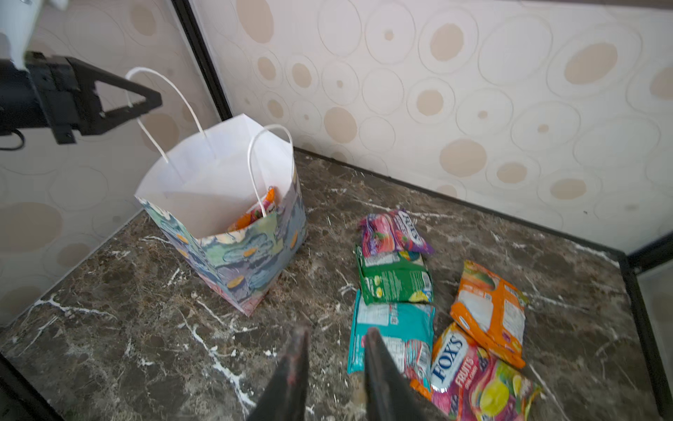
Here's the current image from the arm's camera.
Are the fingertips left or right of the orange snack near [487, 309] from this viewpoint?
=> left
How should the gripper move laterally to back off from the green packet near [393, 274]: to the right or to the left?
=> left
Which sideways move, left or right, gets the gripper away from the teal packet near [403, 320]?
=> left
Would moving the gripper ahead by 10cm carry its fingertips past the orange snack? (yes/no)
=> no
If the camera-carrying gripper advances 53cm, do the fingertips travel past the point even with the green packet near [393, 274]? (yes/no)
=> yes
